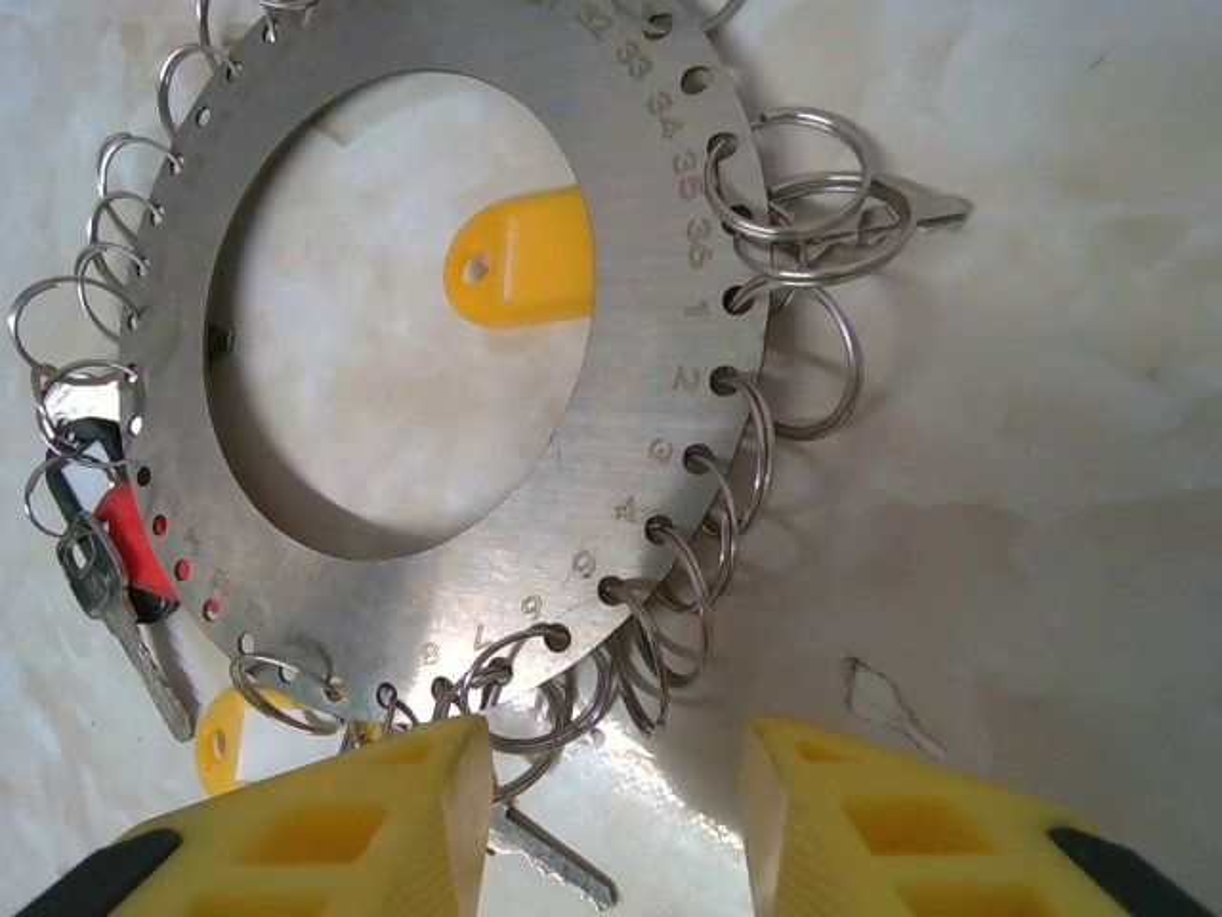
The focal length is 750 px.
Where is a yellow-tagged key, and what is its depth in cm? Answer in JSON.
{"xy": [520, 262], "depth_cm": 12.2}
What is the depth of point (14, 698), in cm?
18.7
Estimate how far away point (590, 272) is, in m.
0.117
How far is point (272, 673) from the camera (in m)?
0.136
